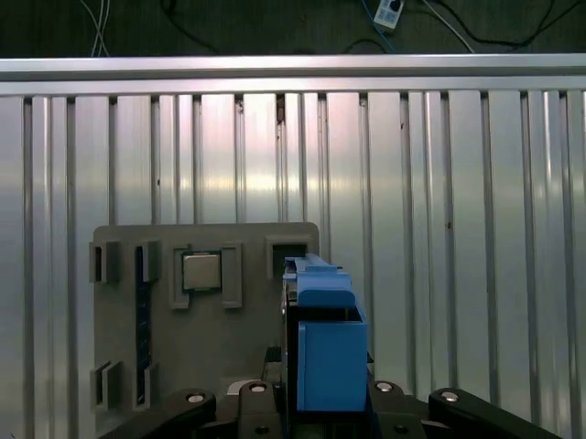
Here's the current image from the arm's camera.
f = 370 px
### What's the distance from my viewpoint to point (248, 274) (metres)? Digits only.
0.334

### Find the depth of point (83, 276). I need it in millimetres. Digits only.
339

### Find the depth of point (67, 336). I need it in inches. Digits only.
13.2

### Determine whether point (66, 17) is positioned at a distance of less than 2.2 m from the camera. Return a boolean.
true

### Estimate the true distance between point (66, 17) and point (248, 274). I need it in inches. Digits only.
52.1

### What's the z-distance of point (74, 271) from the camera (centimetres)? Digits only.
33.9

